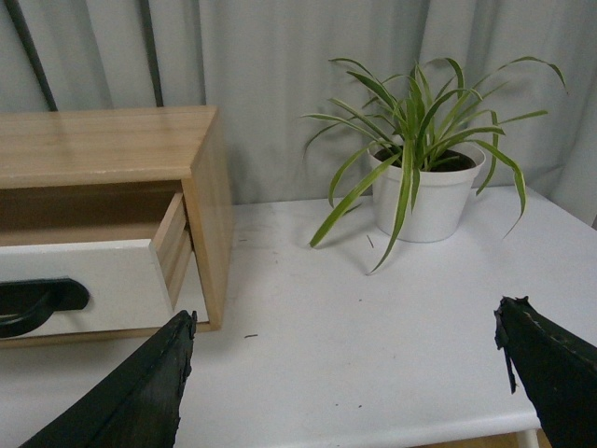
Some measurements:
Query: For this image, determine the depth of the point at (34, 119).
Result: 0.514 m.
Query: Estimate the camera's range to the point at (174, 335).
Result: 0.087 m.
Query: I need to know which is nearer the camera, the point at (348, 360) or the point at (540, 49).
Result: The point at (348, 360).
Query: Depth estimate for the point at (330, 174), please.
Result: 0.721 m.
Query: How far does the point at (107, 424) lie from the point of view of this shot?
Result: 0.063 m.
